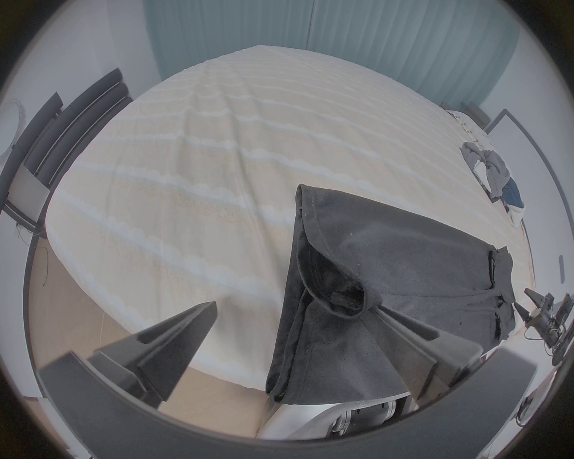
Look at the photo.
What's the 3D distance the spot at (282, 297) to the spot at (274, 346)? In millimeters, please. Best guess: 42 millimeters.
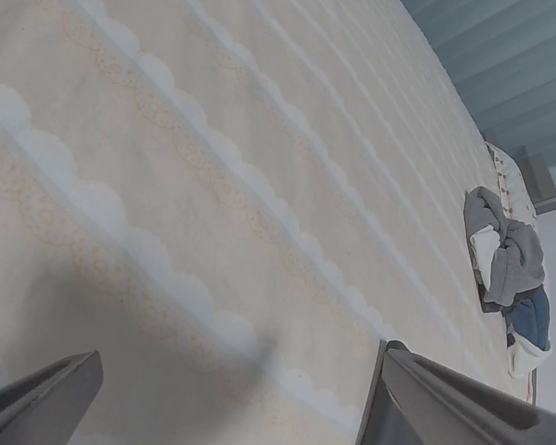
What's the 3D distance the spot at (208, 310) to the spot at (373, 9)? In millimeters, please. Best guess: 665 millimeters.
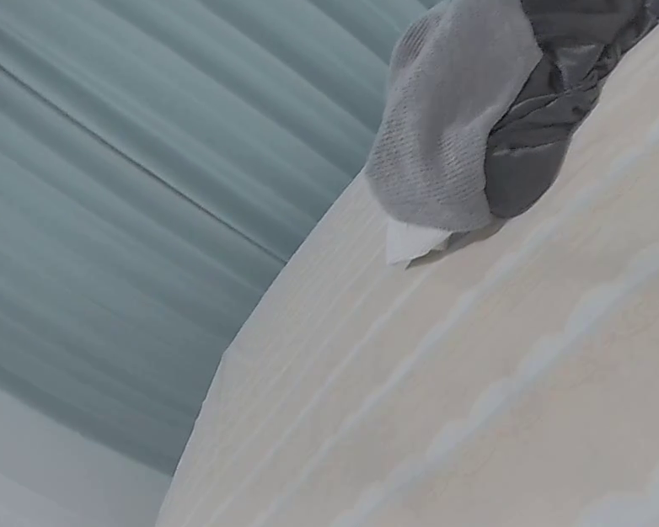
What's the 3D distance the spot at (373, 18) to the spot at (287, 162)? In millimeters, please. Best guess: 540 millimeters.
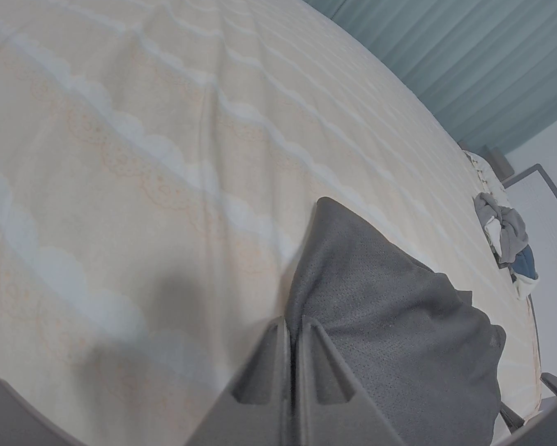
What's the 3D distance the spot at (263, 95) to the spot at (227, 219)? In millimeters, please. Best guess: 125 millimeters.
